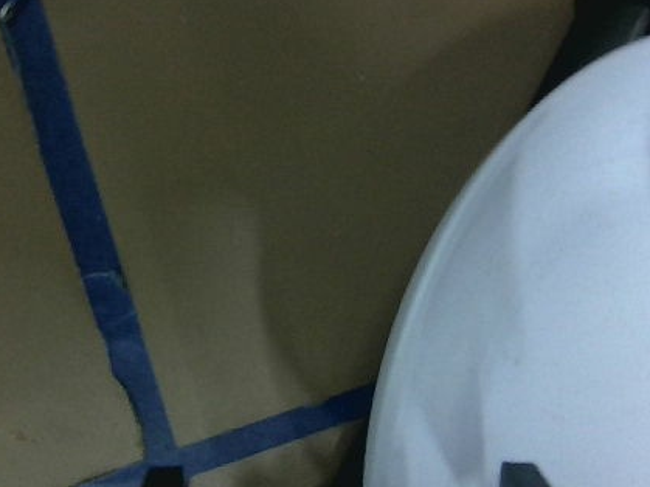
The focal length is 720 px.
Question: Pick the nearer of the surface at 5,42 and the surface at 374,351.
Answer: For the surface at 5,42 versus the surface at 374,351, closer to the camera is the surface at 5,42.

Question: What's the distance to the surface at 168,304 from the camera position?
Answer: The surface at 168,304 appears at a camera distance of 6.9 in.

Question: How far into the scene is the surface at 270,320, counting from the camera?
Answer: The scene depth at the surface at 270,320 is 7.3 in.

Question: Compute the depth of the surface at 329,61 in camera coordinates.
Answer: The surface at 329,61 lies at roughly 6.8 in from the camera.

